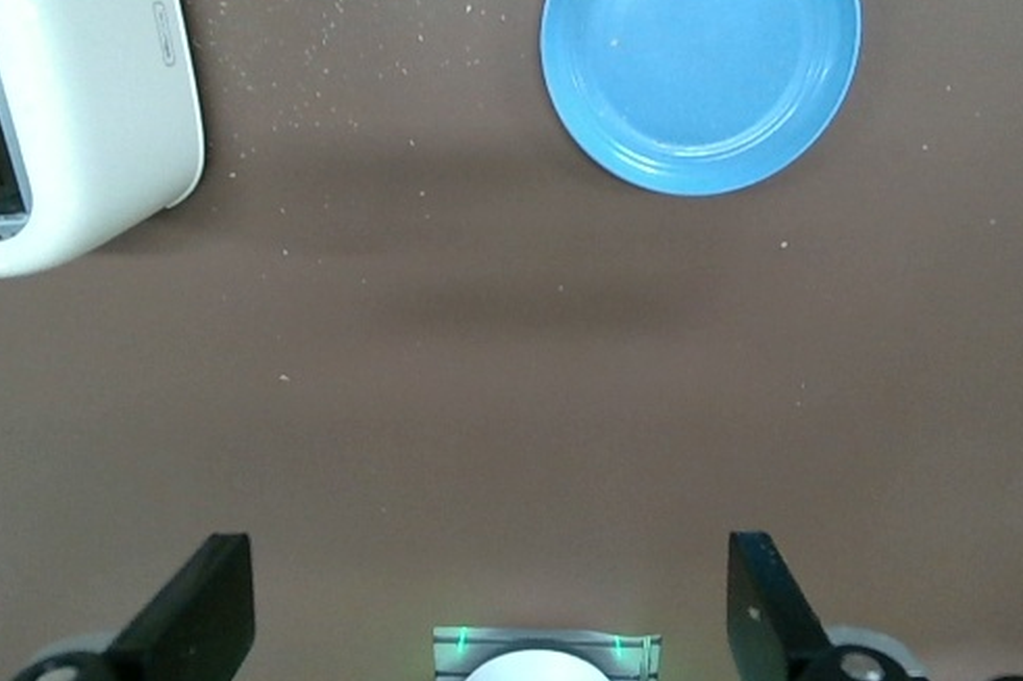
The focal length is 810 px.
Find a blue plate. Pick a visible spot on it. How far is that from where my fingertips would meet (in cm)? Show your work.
Where the fingertips would meet: at (494, 549), depth ≈ 16.4 cm
Blue plate: at (701, 17), depth ≈ 51.3 cm
Ahead = object depth − fingertip depth = 51.3 − 16.4 = 34.9 cm
Right of the fingertips ≈ 11.0 cm
Down from the fingertips ≈ -20.7 cm
Total distance = √(ahead² + right² + down²) = √(34.9² + 11.0² + (-20.7)²) = 42.0 cm
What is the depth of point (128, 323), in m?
0.59
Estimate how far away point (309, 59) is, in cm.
52.9
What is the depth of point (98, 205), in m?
0.41
